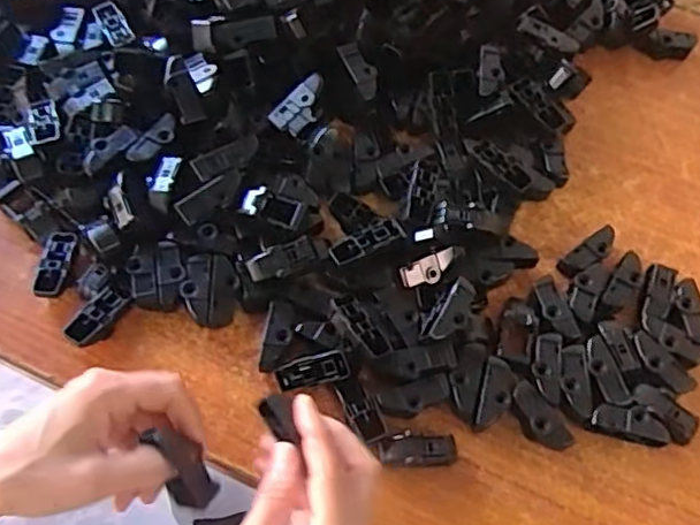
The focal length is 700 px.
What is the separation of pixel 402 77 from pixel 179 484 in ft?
1.084

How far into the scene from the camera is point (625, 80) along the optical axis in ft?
1.873

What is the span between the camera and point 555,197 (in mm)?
517

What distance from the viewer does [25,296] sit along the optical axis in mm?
455

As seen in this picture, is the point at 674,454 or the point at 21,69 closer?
the point at 674,454

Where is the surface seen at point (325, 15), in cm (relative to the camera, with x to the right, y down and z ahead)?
(-1.9, -19.1, 54.4)

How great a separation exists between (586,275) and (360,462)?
207 mm

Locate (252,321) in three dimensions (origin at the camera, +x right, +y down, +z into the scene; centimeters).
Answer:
(-6.4, 3.9, 45.9)

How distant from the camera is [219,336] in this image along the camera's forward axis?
1.481ft

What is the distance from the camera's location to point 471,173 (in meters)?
0.498

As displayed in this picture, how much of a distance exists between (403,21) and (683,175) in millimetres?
241

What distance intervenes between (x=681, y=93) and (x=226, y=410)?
43.6cm

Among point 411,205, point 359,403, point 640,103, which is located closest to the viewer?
point 359,403

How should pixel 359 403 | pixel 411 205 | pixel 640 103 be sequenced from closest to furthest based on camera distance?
pixel 359 403 < pixel 411 205 < pixel 640 103

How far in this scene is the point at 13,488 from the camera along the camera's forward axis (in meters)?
0.328

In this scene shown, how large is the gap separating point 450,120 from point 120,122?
0.233 metres

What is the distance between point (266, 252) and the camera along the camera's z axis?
17.49 inches

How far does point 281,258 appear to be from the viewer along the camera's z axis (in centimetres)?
44.3

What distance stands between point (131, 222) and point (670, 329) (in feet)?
1.157

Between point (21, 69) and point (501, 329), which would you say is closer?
point (501, 329)

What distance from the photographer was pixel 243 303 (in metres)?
0.456

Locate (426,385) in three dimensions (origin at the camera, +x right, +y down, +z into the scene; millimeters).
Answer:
(47, 75, 431)

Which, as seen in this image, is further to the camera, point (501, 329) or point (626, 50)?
point (626, 50)
